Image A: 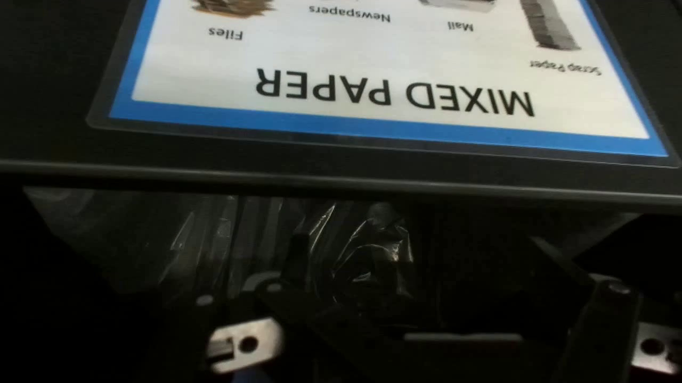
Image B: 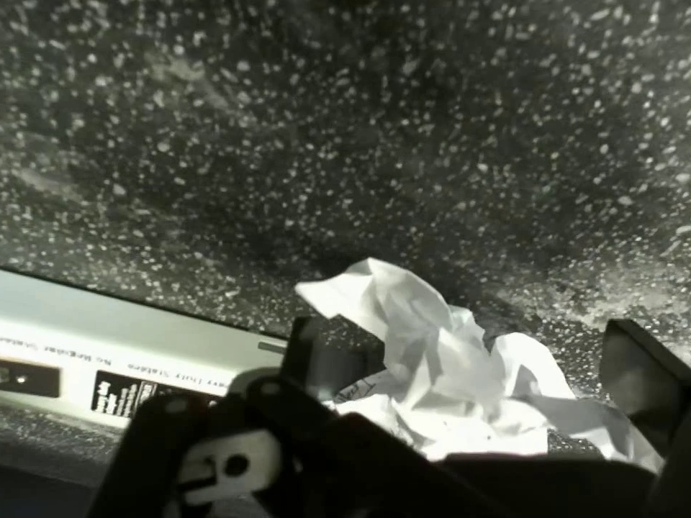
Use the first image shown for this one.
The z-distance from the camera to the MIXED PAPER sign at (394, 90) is 0.201 metres.
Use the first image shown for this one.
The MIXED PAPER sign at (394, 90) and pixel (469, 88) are 0.043 metres apart.
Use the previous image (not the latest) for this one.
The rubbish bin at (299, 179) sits 0.170 metres from the camera.
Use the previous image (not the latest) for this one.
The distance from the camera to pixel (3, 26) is 0.179 metres.
